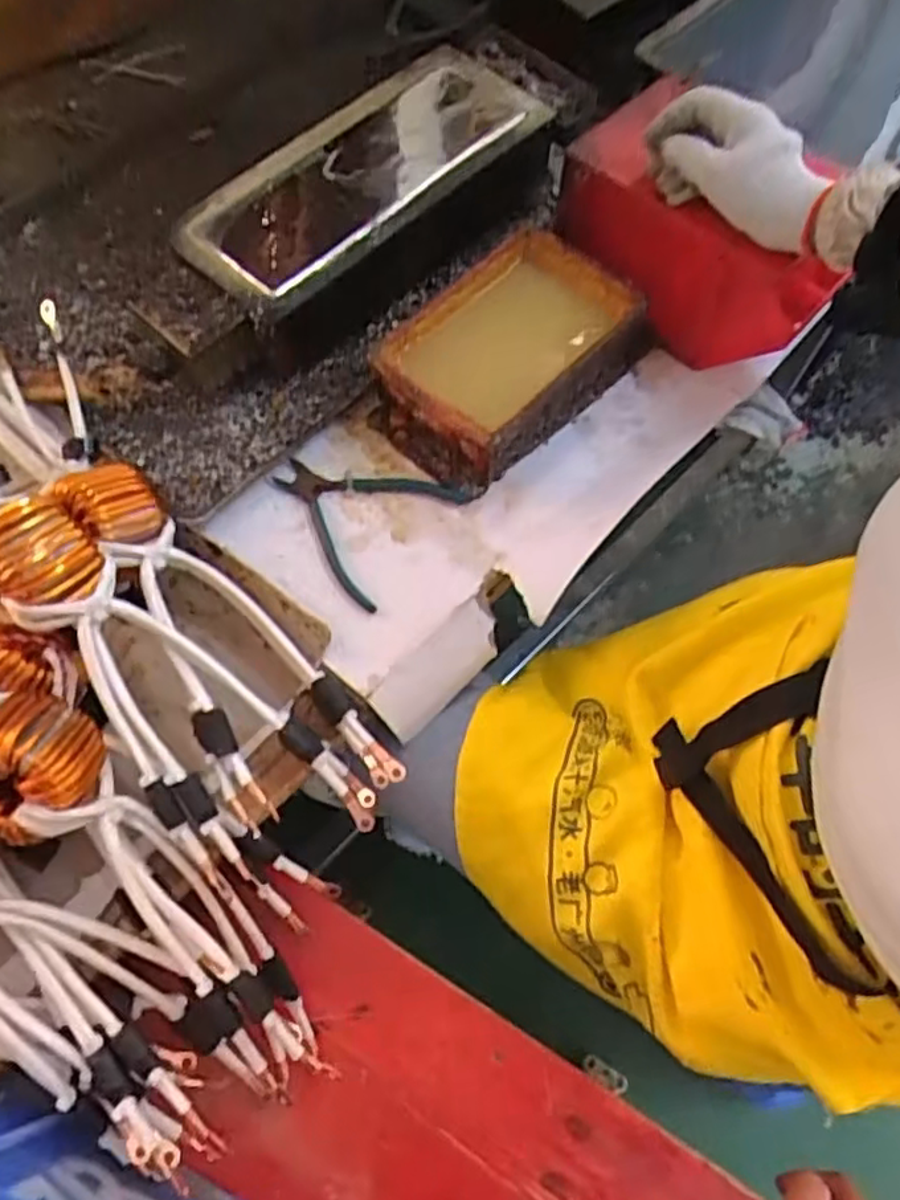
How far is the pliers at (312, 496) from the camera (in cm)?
62.4
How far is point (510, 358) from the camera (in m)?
0.605
